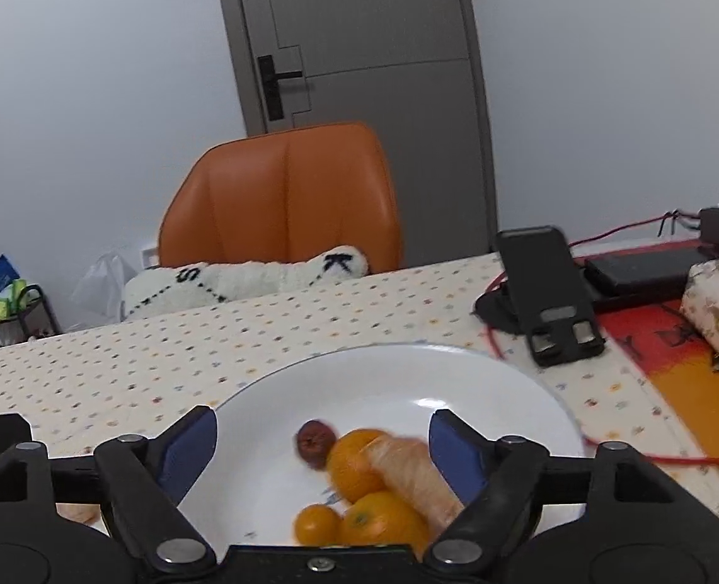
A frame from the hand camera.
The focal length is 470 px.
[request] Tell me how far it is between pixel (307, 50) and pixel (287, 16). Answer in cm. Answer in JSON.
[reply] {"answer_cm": 15}
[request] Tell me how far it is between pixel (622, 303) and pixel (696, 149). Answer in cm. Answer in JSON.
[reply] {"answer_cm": 59}
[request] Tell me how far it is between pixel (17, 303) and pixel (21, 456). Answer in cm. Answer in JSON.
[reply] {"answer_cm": 192}
